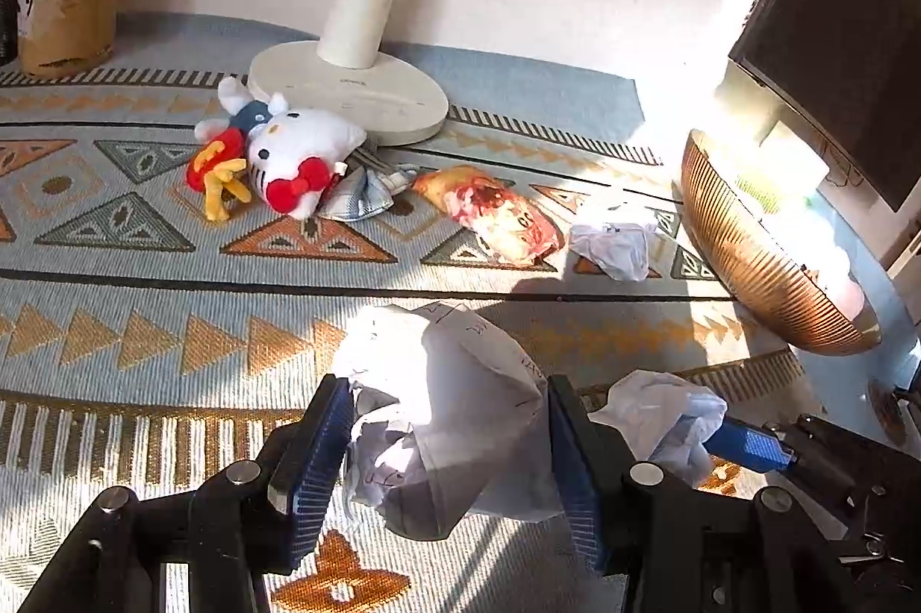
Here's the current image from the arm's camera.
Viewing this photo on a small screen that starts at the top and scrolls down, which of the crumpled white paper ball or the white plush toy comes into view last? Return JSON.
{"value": "the crumpled white paper ball"}
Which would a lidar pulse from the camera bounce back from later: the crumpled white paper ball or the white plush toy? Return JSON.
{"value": "the white plush toy"}
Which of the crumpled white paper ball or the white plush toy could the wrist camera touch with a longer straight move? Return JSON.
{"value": "the white plush toy"}
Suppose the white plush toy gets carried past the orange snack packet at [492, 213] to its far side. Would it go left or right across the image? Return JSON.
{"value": "right"}
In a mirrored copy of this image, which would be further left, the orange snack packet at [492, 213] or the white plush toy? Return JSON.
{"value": "the orange snack packet"}
